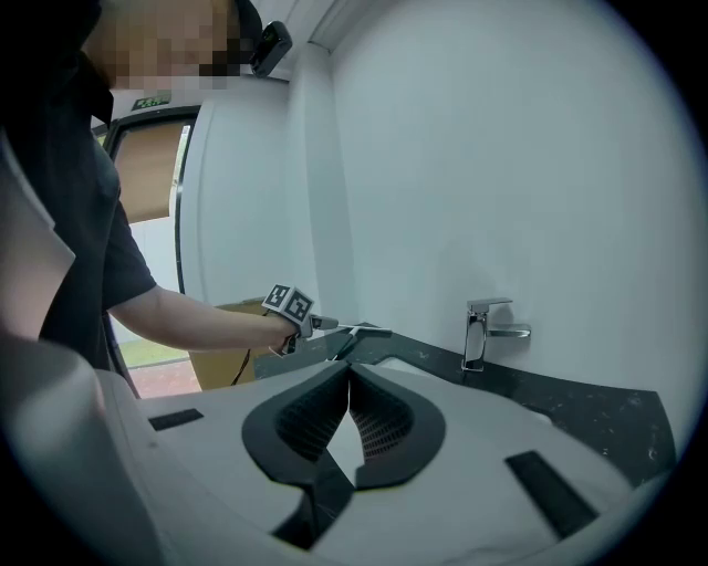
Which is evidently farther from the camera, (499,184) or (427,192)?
(427,192)

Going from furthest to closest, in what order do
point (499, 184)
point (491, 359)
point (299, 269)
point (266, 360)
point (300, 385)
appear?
point (299, 269) → point (266, 360) → point (491, 359) → point (499, 184) → point (300, 385)

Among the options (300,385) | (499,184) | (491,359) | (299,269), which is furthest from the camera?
(299,269)

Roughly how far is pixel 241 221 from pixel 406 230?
78.8 cm

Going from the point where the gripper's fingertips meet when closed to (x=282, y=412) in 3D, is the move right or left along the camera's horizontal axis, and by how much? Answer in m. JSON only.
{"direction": "left", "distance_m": 0.021}

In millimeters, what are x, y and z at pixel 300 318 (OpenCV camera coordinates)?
(-121, 85, 354)

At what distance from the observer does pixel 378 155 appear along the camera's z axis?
483 mm

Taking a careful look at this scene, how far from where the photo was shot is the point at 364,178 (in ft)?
1.82

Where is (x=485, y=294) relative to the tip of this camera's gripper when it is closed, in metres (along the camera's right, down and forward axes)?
(0.316, -0.019, 0.233)

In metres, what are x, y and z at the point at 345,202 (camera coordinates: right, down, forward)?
(-0.040, -0.323, 0.655)

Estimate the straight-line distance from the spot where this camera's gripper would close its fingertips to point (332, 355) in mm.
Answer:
486

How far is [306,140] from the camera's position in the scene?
541mm

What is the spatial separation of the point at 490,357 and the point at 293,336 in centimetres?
48.6

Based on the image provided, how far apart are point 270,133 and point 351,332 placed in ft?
3.84

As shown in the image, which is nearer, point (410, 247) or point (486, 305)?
point (486, 305)

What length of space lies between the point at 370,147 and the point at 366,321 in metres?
0.68

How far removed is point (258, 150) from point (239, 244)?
53.9 centimetres

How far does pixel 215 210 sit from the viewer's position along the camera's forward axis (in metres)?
0.66

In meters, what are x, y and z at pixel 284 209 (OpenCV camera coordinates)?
(-0.370, -0.375, 0.803)

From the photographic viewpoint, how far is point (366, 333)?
2.137ft

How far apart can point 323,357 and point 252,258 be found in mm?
614

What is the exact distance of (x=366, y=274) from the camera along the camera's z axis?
655mm

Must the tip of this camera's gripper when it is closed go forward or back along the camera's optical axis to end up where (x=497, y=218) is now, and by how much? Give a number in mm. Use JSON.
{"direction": "forward", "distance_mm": 173}

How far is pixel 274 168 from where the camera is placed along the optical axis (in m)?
0.76

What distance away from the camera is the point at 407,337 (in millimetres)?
559

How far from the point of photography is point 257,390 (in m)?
0.06

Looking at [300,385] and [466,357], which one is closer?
[300,385]
